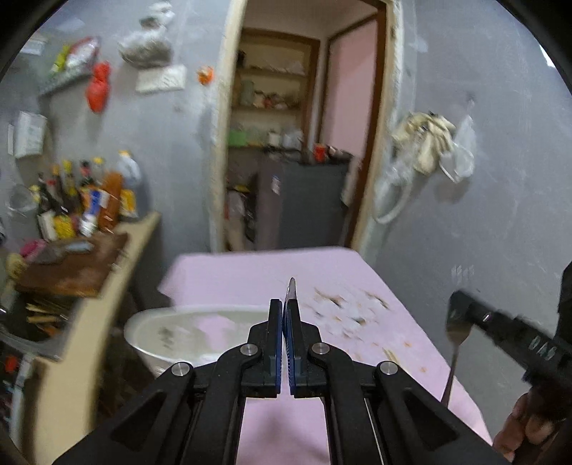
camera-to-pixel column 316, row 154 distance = 1323 mm.
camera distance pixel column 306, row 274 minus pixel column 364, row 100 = -593 mm.
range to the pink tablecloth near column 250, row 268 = 510 mm.
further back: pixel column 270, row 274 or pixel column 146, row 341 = Pixel column 270, row 274.
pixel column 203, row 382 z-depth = 62 mm.
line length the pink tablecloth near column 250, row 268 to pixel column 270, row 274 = 49 mm.
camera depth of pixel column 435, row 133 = 608 mm.
